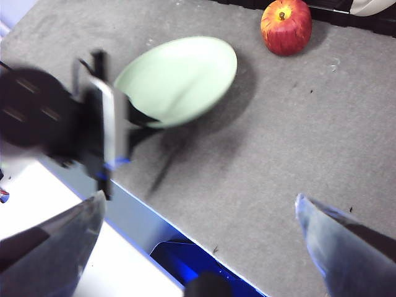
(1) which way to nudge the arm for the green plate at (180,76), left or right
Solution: left
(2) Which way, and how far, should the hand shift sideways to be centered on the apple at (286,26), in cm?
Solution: right: 11.0 centimeters
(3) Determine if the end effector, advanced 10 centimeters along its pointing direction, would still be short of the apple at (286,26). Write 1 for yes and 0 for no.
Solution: 1
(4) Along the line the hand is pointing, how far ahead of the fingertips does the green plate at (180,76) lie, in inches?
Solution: 14.0 inches
